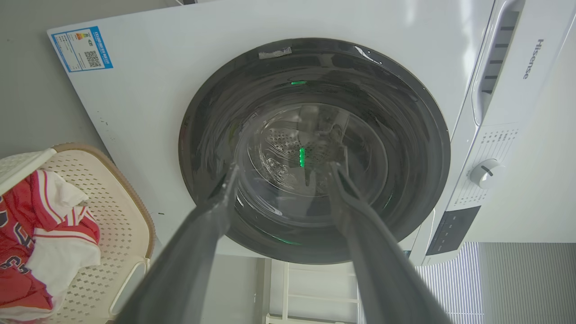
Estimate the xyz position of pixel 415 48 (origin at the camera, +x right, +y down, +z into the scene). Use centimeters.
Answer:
(18.5, -15.4, 31.5)

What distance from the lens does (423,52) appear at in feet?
1.041

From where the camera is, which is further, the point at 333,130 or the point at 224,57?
the point at 333,130

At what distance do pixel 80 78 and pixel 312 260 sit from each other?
0.642m

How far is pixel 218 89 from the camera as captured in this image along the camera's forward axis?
1.176ft

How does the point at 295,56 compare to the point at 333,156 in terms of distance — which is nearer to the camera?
the point at 295,56

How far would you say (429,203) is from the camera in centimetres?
42.5

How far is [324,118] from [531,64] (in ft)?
1.092

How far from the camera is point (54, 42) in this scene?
1.270 ft

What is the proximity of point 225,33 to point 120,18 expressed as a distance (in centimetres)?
18.2

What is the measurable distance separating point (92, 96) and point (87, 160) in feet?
0.514

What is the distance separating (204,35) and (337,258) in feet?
1.781

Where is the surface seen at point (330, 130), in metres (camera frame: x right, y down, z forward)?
(0.087, -0.048, 0.440)

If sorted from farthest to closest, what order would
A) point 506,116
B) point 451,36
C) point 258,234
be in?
point 258,234 > point 506,116 > point 451,36

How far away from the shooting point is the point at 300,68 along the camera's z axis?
1.069 feet

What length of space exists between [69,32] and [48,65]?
98 mm

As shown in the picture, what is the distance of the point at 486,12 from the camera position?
0.285m

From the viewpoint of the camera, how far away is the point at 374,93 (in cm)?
33.8

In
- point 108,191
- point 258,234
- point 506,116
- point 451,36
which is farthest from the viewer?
point 258,234

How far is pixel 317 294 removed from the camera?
86.46 inches

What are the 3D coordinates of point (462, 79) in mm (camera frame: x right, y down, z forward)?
(277, -118, 339)

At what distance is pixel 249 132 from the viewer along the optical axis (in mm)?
431

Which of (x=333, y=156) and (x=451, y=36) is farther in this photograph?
(x=333, y=156)
